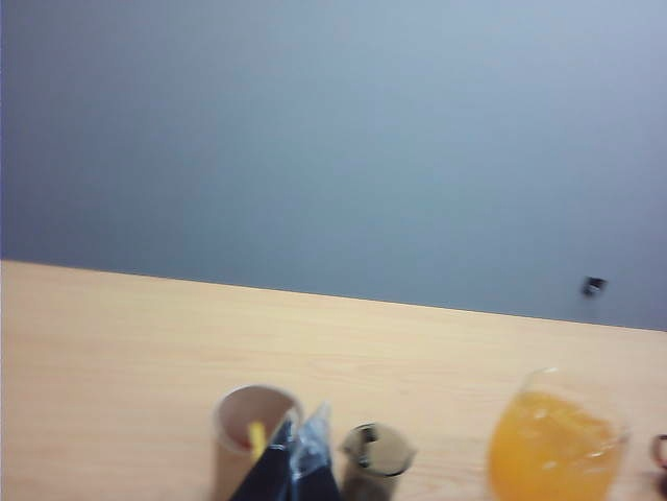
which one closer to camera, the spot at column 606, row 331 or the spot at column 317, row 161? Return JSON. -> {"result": "spot at column 606, row 331"}
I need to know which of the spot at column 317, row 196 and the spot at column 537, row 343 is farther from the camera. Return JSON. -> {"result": "spot at column 317, row 196"}
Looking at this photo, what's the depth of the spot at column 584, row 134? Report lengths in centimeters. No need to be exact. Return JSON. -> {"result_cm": 121}
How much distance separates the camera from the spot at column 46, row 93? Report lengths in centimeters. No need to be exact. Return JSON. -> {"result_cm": 98}
